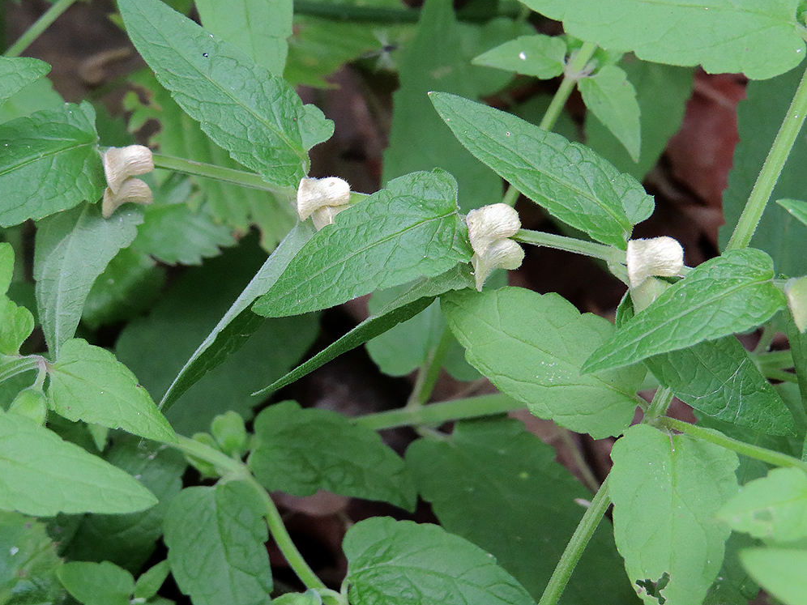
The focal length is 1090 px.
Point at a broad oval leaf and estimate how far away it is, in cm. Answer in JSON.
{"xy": [549, 169], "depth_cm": 9.7}
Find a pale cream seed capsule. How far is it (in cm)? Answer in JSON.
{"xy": [653, 258], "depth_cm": 9.6}
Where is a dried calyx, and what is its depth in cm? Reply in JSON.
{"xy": [493, 240], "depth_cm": 9.9}
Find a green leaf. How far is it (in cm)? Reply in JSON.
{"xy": [672, 6], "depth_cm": 9.7}
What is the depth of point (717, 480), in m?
0.094
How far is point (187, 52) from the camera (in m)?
0.102
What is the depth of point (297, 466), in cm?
12.7
